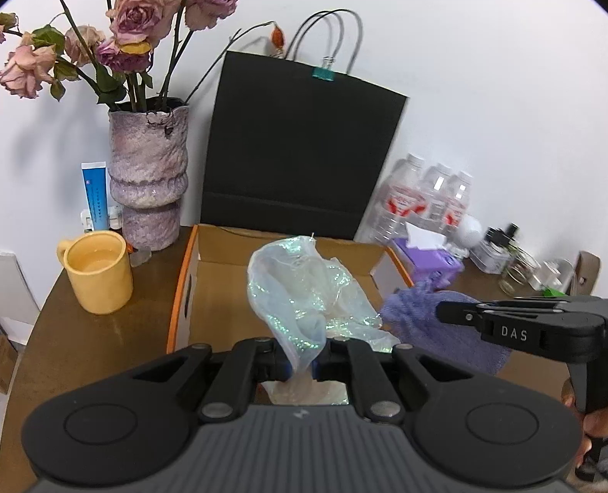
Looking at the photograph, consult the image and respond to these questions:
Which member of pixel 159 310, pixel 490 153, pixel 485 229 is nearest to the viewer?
pixel 159 310

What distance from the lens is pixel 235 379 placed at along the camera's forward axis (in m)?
0.070

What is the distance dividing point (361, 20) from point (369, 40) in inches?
1.52

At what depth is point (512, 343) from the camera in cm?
13.2

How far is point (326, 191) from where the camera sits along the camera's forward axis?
422mm

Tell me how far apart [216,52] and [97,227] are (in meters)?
0.355

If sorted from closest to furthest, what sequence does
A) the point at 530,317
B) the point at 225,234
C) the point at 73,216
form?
the point at 530,317 → the point at 225,234 → the point at 73,216

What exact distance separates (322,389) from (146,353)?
28.3 cm

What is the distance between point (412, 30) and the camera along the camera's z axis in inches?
14.84

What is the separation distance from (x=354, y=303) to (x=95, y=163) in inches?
17.49

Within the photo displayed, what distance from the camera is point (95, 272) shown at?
284 millimetres

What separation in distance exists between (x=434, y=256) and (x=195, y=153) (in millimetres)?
485

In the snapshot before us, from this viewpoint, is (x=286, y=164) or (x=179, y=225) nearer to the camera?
(x=286, y=164)

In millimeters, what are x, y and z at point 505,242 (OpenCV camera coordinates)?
(574, -17, 670)

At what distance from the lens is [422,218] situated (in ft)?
1.859

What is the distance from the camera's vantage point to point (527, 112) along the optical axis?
1.588 ft

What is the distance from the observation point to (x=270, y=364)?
0.314ft

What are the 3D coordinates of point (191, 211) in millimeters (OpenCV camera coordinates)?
(-217, -70, 524)

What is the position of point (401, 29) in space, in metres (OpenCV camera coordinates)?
(0.172, -0.384, 0.376)

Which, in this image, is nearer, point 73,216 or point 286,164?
point 286,164

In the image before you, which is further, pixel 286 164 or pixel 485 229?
pixel 485 229

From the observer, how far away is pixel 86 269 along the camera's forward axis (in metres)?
0.331

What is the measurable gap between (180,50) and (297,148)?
0.676ft
